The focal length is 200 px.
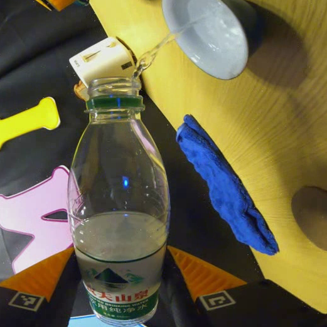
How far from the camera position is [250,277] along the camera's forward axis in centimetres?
42.2

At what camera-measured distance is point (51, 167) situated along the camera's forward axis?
47.0cm

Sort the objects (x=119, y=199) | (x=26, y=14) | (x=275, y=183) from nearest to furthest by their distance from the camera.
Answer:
1. (x=119, y=199)
2. (x=275, y=183)
3. (x=26, y=14)

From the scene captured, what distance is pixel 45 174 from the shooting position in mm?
463

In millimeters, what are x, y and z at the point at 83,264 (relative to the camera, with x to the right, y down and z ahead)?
(-44, 71, 100)

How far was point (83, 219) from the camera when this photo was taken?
0.314ft

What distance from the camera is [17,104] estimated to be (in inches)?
20.20

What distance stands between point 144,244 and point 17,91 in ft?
2.404

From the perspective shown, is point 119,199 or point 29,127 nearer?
point 119,199

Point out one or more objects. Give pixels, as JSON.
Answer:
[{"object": "round coaster", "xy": [320, 218]}, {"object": "clear water bottle", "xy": [119, 191]}, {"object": "open pale teacup", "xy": [210, 31]}]

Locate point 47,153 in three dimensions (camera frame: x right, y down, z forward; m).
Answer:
(-0.316, -0.030, 0.483)

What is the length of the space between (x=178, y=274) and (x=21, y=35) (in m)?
0.775

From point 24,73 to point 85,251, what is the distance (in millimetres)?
754

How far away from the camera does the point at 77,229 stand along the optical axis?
0.320ft

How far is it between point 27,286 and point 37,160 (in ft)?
1.646

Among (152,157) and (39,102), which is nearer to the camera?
(152,157)

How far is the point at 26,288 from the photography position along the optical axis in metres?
0.066

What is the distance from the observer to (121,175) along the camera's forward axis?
0.095m
